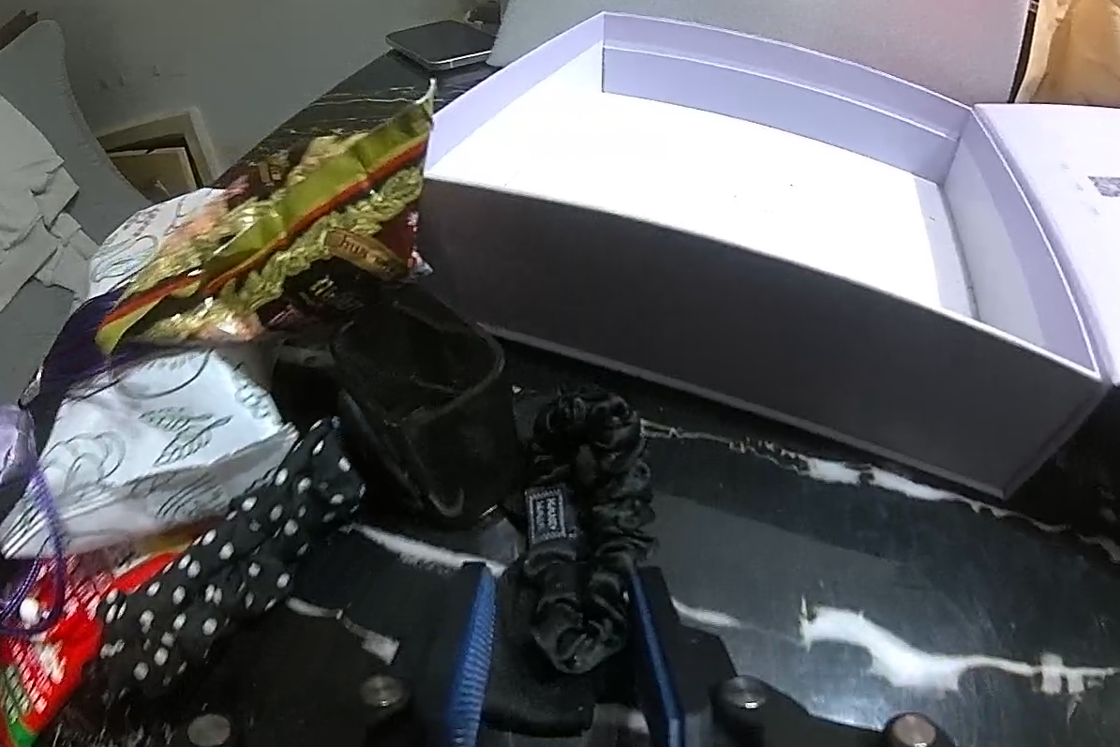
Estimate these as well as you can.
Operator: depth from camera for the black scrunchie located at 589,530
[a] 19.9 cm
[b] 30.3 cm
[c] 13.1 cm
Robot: c
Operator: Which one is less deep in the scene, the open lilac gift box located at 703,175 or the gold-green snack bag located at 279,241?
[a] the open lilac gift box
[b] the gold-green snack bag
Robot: b
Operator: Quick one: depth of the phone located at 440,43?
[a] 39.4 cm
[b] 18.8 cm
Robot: a
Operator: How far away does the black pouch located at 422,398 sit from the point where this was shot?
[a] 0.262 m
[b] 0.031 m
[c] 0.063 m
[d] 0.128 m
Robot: d
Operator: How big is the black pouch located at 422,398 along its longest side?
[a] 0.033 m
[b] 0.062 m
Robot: b
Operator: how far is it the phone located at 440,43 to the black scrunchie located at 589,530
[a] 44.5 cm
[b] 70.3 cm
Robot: a
